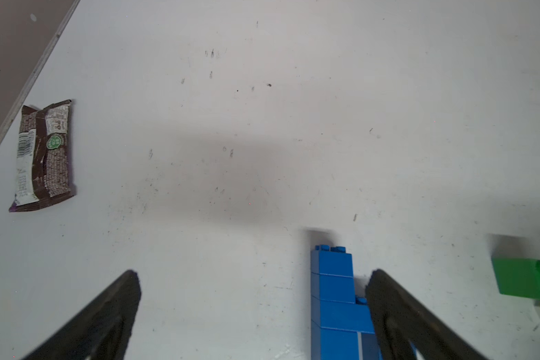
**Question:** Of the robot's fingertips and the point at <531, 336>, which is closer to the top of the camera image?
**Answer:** the robot's fingertips

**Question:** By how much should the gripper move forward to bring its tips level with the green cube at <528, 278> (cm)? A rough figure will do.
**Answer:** 8 cm

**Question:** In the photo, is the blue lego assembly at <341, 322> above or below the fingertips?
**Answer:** below

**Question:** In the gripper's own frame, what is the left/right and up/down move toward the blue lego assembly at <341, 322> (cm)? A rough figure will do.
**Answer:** 8 cm right, 12 cm down

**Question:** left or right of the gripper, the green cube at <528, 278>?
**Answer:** right

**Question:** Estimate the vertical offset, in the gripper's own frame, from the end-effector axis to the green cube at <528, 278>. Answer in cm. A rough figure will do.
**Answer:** 11 cm down

